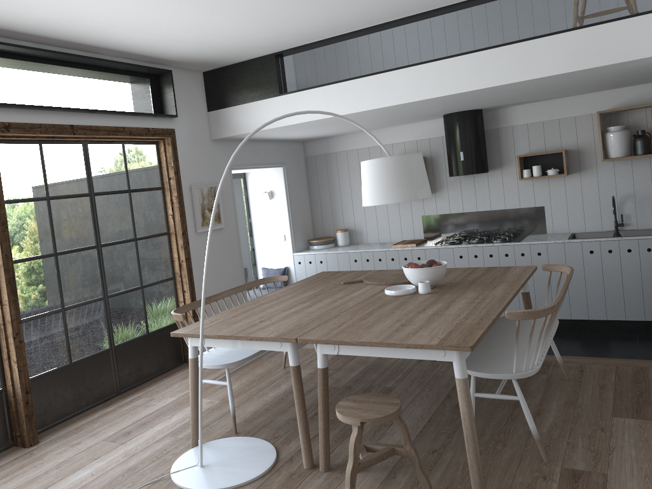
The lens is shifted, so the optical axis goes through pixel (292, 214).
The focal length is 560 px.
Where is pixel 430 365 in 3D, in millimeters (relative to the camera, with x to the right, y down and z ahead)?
(1114, 1225, 4552)

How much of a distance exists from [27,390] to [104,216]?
1492 millimetres

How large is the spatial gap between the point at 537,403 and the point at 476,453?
119 centimetres

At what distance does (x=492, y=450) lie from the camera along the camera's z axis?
3.09 m

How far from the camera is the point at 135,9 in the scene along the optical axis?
12.1 ft

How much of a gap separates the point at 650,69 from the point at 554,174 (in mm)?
1474

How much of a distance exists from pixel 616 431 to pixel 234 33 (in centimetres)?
377

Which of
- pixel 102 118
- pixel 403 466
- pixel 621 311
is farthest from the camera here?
pixel 621 311

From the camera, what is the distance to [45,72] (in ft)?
14.3

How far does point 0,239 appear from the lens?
12.5ft

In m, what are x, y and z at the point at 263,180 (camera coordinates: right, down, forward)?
(-0.38, -0.43, 7.12)

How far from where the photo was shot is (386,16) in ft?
14.9

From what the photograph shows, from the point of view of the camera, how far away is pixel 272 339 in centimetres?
313

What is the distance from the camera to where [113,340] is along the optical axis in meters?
4.73

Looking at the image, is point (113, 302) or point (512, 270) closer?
point (512, 270)

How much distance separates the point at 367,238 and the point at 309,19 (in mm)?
3357

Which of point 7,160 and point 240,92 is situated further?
point 240,92

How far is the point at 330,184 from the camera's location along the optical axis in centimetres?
728

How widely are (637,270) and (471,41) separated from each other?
2.63 m

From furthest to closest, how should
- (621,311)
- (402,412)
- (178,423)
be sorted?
(621,311), (178,423), (402,412)

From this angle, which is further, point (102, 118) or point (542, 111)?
point (542, 111)

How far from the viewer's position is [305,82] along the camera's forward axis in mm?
5251

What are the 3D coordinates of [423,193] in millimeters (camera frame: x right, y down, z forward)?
(803, -131, 3488)
